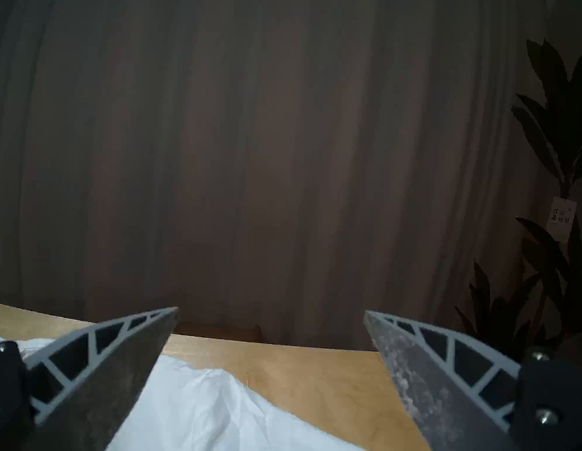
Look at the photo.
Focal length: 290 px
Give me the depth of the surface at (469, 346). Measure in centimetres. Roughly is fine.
7 centimetres
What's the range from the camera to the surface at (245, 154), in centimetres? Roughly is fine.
87 centimetres
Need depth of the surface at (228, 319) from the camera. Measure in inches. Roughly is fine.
38 inches
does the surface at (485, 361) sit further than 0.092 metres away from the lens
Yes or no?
No
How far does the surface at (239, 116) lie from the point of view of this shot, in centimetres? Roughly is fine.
85 centimetres
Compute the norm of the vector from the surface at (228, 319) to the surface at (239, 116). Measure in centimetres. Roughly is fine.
68 centimetres
